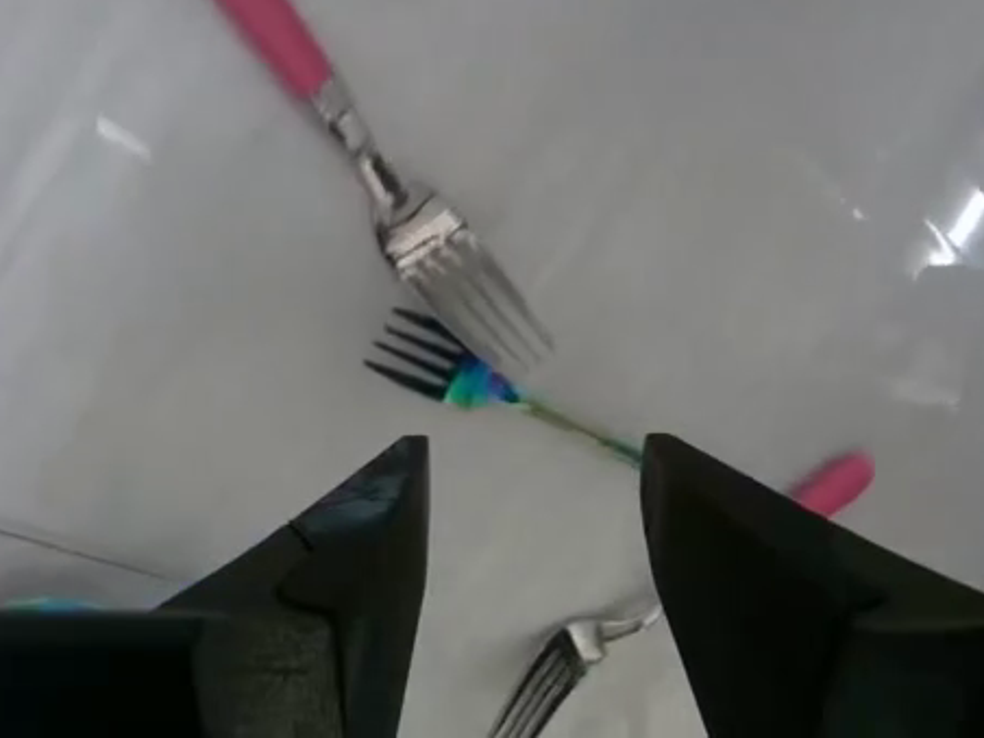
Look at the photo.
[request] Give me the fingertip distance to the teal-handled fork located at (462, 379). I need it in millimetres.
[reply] 117 millimetres.
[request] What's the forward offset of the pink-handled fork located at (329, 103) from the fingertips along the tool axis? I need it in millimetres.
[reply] 108 millimetres.
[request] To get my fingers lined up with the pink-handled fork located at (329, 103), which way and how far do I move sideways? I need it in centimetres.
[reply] 4.7 centimetres left.
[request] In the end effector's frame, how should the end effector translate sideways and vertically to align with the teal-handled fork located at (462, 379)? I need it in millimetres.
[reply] 11 millimetres left, then 30 millimetres down.
